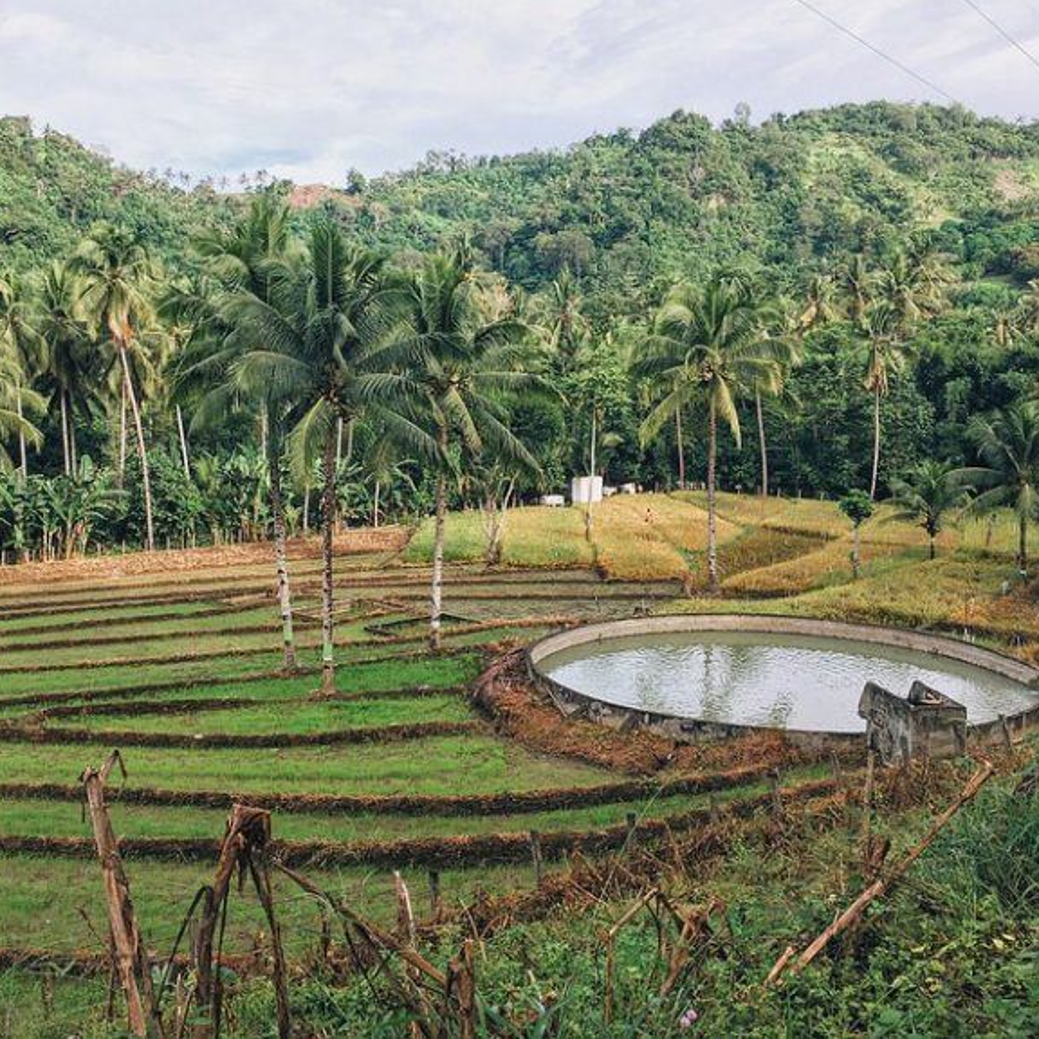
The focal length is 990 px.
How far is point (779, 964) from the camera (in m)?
5.55
